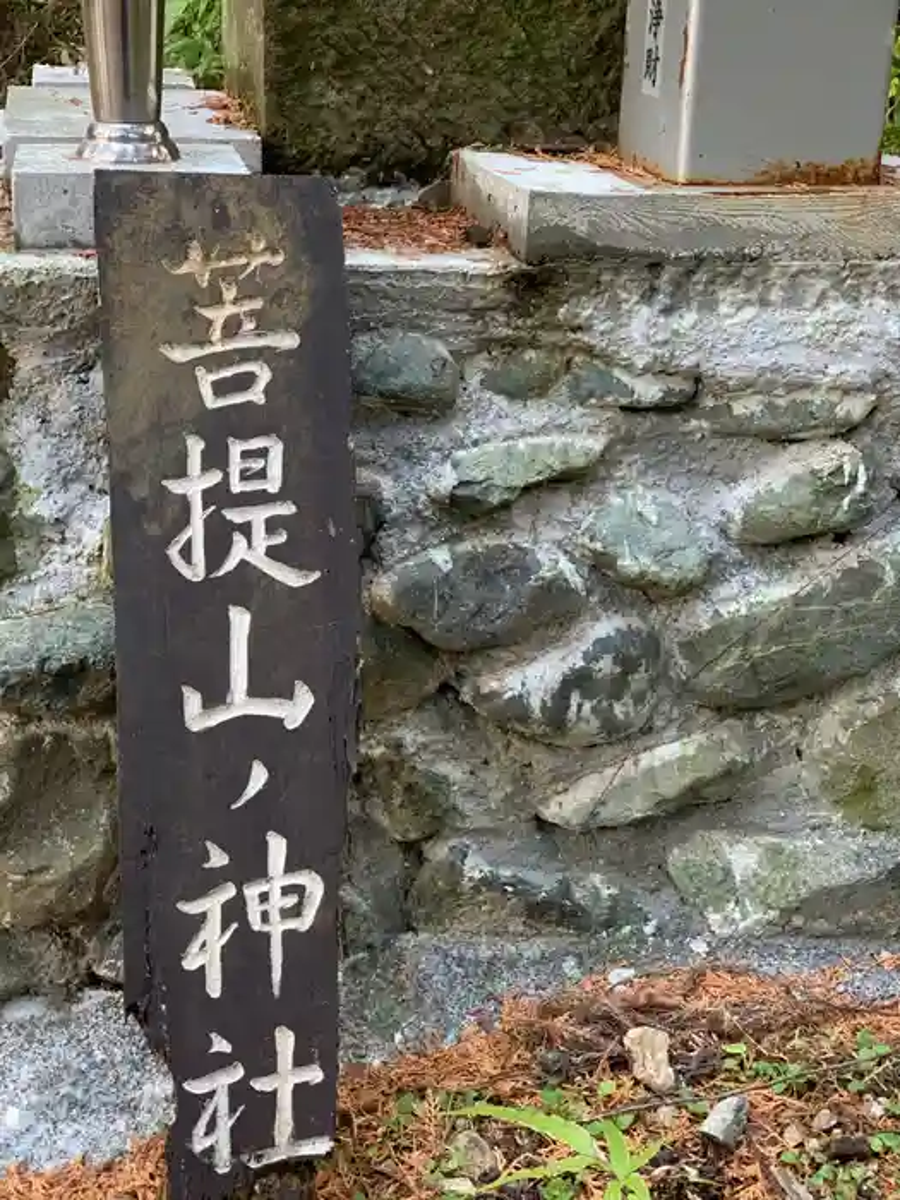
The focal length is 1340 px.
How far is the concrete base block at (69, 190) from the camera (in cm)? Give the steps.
Edge pixels: (10, 172), (248, 172)
Actual size ~ 24.7 cm
Size in the image = 248 - 10 = 238 px
Depth = focal length * actual size / size in the image = 1340 * 24.7 / 238 = 139.1 cm
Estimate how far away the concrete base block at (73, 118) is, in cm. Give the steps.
Edge pixels: (4, 134), (258, 139)
Actual size ~ 32.8 cm
Size in the image = sqrt((258 - 4)**2 + (139 - 134)**2) = 254 px
Depth = focal length * actual size / size in the image = 1340 * 32.8 / 254 = 173.0 cm
